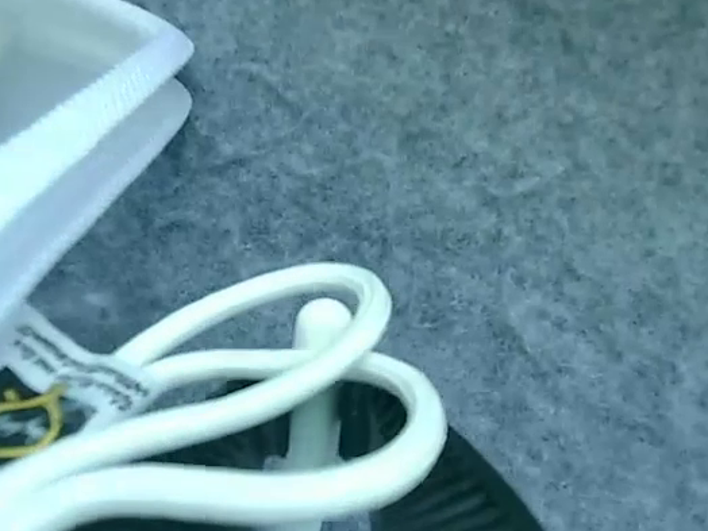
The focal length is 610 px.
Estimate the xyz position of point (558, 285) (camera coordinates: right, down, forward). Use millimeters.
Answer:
(56, 6, 167)

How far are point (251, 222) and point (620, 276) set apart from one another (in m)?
0.10

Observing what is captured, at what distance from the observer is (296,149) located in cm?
17.5

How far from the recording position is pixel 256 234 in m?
0.17

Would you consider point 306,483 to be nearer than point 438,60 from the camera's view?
Yes

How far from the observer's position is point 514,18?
17.2 centimetres

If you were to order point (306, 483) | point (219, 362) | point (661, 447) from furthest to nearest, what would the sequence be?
point (661, 447) > point (219, 362) > point (306, 483)

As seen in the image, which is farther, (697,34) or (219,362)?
(697,34)

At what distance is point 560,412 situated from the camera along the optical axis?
165 millimetres

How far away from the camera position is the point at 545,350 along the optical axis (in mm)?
167

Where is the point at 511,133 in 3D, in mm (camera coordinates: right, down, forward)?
(44, -37, 170)

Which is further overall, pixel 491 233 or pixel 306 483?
pixel 491 233

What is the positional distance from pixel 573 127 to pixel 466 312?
5.9 centimetres

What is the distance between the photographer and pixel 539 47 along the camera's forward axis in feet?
0.56

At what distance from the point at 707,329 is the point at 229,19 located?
0.521 ft

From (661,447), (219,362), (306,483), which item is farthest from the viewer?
(661,447)

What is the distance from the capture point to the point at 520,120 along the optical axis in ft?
0.56

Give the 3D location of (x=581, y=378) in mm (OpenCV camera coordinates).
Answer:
(61, 31, 165)

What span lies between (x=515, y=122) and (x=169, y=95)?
9.8cm

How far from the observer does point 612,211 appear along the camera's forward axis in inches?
6.59

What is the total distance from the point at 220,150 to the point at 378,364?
0.300ft

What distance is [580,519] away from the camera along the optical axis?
0.16 meters

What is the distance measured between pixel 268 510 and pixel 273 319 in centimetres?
9.1
